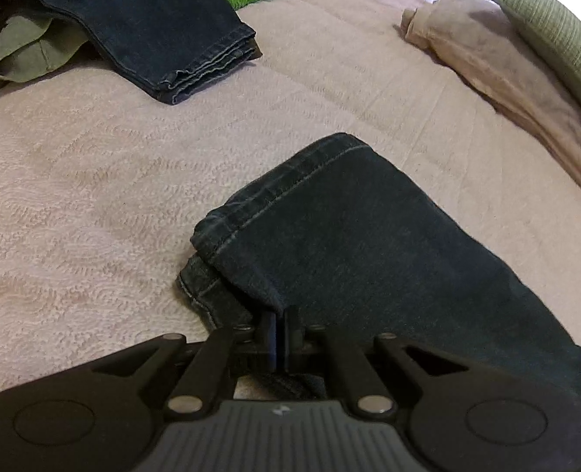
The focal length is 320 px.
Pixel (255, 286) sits 15.6 cm from the camera.
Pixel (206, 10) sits 28.7 cm from the camera.
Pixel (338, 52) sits 41.8 cm from the camera.
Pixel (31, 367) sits 11.4 cm from the camera.
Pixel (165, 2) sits 25.9 cm from the camera.
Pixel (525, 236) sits 30.4 cm from the camera.
